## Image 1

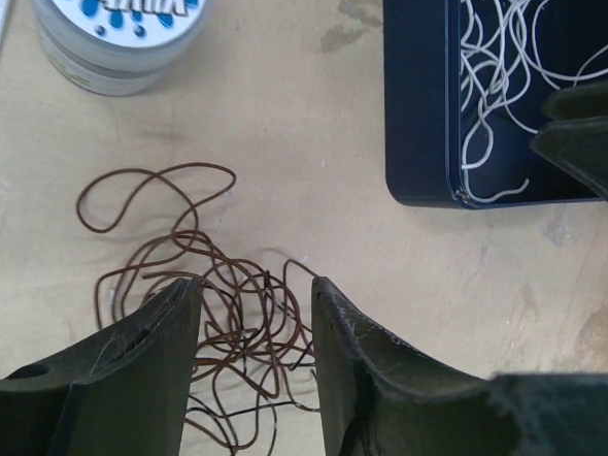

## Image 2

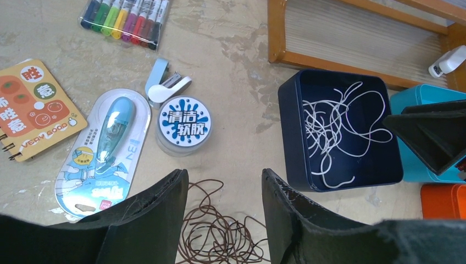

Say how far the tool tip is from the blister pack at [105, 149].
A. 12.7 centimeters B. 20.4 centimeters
B
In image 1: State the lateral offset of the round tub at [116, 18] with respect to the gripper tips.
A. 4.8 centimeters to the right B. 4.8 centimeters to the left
B
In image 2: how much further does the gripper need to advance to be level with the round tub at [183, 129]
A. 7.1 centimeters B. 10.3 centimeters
B
